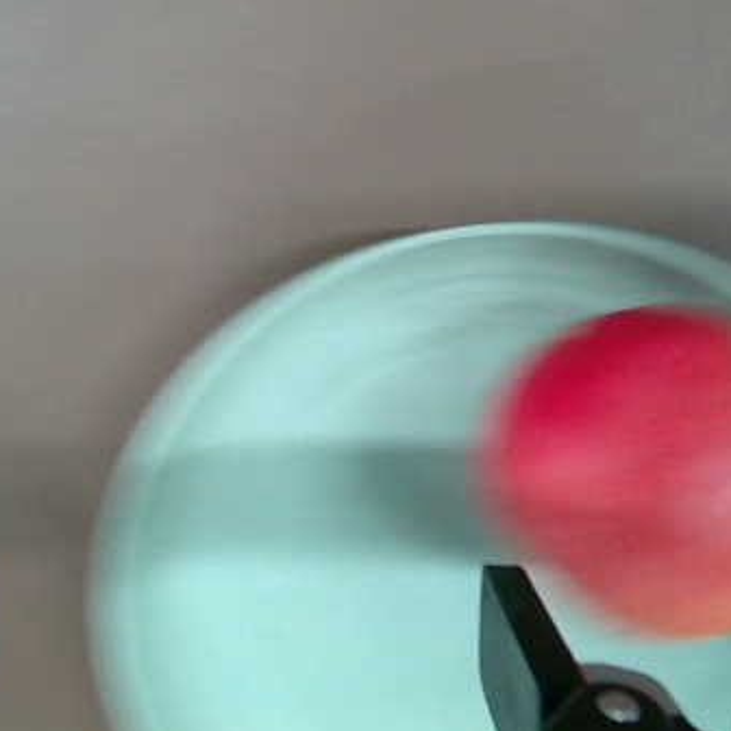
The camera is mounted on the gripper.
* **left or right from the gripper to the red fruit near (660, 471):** Right.
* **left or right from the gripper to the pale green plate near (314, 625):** Right.
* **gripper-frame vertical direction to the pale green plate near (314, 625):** Down.
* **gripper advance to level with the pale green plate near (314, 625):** 0.084 m.
